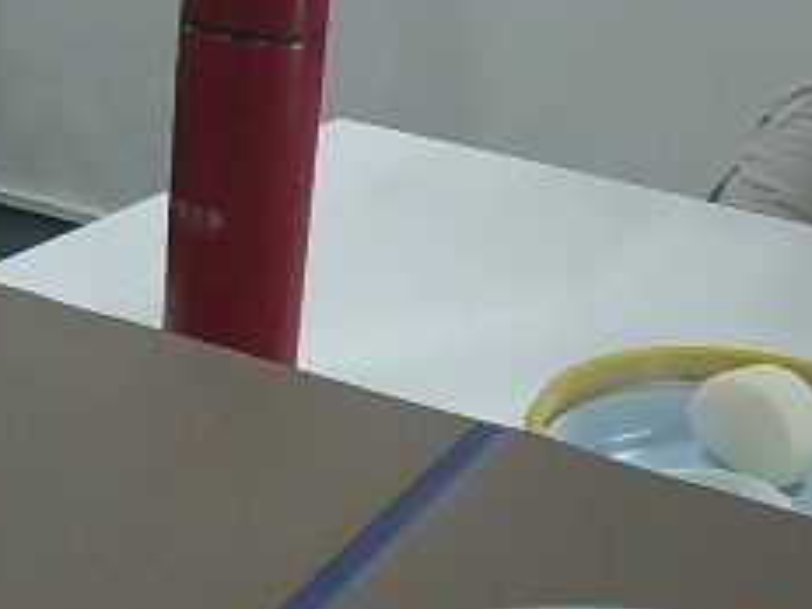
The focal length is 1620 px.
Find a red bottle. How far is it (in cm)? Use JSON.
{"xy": [257, 1], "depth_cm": 66.6}
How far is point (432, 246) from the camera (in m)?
1.07
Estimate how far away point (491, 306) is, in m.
0.99
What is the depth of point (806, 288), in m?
1.08
